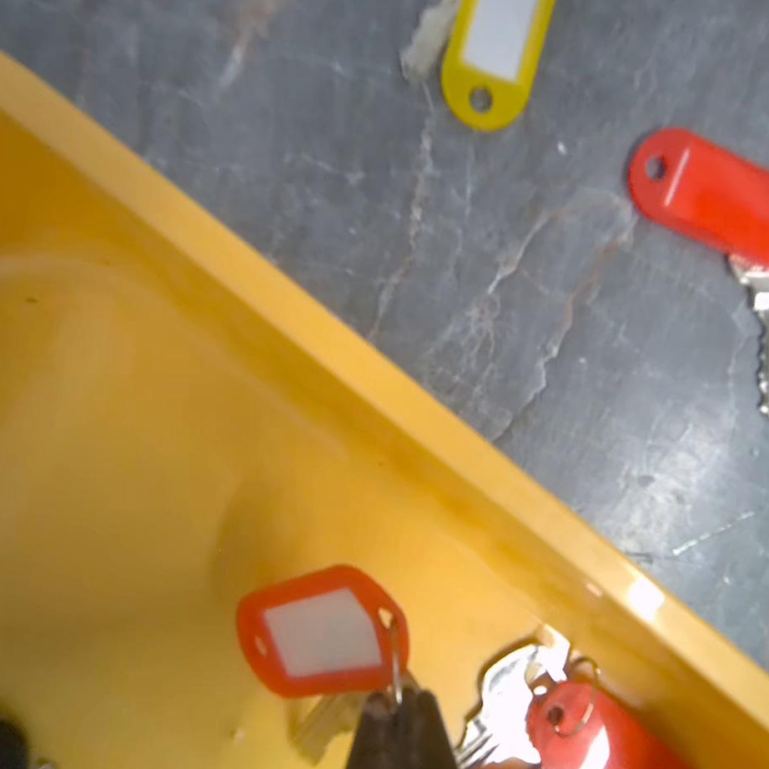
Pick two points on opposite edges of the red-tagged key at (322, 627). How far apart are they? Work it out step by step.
Real size ~ 2.5 cm
Edges: (318, 571), (327, 695)
Size in the image = sqrt((327 - 318)**2 + (695 - 571)**2) = 124 px
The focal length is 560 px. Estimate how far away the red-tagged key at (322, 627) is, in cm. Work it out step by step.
Distance from the camera = focal length * real size / size in the image = 560 * 2.5 / 124 = 11.3 cm
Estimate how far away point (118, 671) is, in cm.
13.0
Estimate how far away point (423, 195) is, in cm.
13.7
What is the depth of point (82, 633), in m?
0.129
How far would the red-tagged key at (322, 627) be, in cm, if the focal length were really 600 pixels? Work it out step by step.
Distance from the camera = focal length * real size / size in the image = 600 * 2.5 / 124 = 12.1 cm
